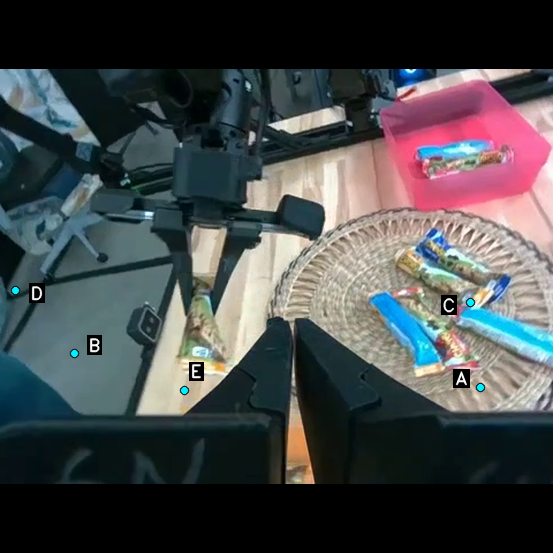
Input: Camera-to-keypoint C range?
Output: Roughly 455 mm.
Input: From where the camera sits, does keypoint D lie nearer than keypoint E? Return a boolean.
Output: false
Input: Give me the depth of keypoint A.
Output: I'd estimate 409 mm.
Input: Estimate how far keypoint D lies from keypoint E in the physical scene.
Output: I get 2522 mm.
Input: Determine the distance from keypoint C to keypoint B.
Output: They're about 1941 mm apart.
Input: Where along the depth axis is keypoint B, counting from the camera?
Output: 1879 mm or so.
